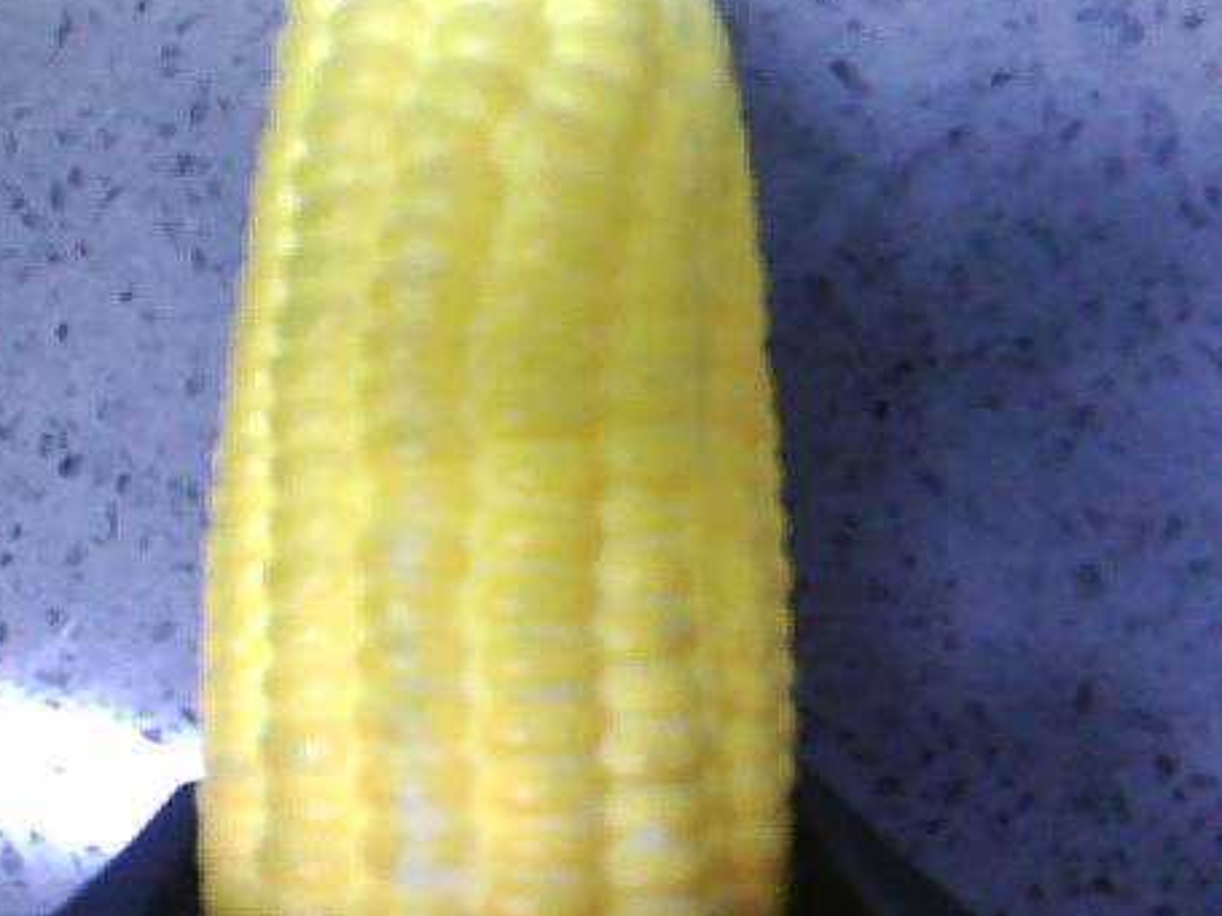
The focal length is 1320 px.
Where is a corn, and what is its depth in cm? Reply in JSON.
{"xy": [495, 788], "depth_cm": 7.7}
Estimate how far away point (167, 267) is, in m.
0.14
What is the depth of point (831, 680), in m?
0.13
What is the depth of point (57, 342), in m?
0.14
